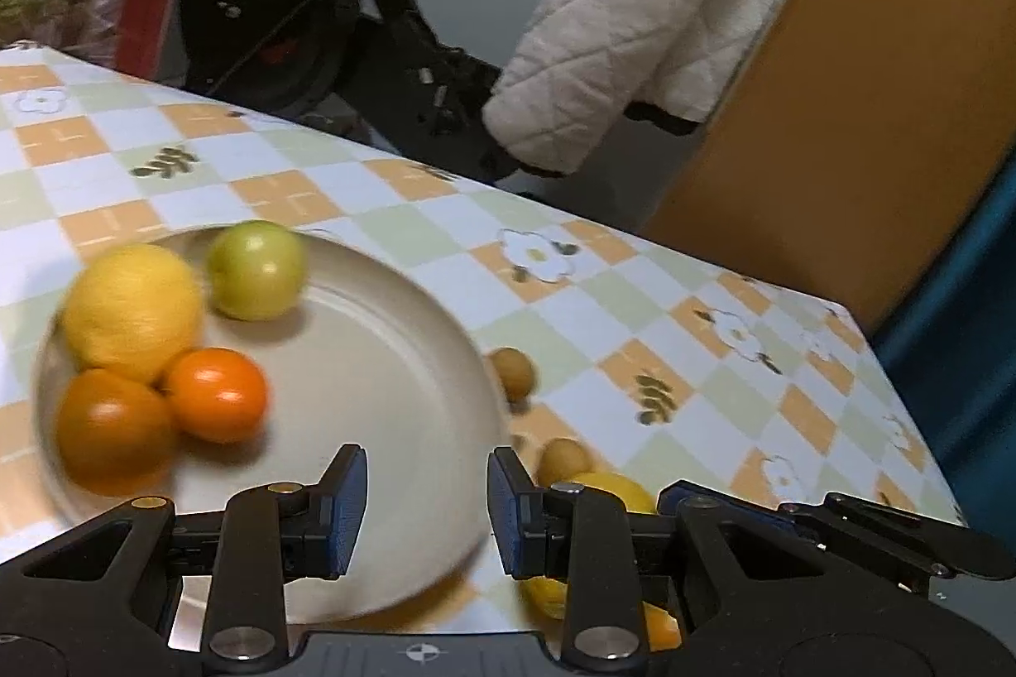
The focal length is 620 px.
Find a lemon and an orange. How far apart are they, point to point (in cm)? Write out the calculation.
Lemon: at (132, 309), depth ≈ 20.4 cm
Orange: at (215, 391), depth ≈ 21.0 cm
Gap in the image plane ≈ 4.2 cm
Depth gap = 21.0 − 20.4 = 0.6 cm
Distance = √(gap in the image plane² + depth gap²) = √(4.2² + 0.6²) = 4.2 cm
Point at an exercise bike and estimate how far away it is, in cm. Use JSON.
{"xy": [275, 29], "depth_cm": 110.0}
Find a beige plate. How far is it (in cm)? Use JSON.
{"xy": [371, 366], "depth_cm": 28.6}
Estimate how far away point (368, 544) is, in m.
0.22
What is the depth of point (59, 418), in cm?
18.1
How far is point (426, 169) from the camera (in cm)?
46.6
